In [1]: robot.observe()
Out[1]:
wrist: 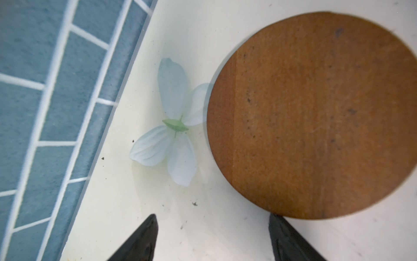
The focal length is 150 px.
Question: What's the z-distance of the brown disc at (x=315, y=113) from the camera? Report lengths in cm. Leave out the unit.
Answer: 8.4

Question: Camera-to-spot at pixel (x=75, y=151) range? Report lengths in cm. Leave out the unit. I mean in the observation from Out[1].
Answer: 20.4

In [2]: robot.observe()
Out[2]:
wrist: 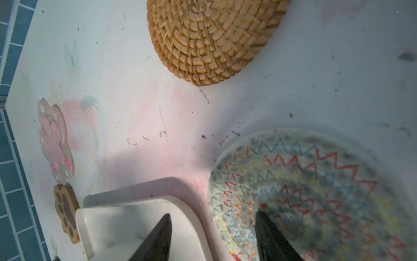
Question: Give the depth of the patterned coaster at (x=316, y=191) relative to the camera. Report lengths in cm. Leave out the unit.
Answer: 8.4

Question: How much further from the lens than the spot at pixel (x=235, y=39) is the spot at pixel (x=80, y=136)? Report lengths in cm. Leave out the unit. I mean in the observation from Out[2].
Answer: 13.6

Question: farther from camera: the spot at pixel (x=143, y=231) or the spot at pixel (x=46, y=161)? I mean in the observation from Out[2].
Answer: spot at pixel (x=46, y=161)

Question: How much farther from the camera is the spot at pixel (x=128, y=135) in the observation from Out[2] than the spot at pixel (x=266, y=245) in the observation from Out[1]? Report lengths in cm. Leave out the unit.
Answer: 6.8

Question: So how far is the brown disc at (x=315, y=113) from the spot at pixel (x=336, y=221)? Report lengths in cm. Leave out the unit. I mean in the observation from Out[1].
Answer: 5.8

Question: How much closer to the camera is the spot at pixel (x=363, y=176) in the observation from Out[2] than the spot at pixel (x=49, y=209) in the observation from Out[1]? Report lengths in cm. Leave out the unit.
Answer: 14.1

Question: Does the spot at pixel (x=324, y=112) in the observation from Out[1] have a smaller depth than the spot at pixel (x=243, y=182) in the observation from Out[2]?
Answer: yes

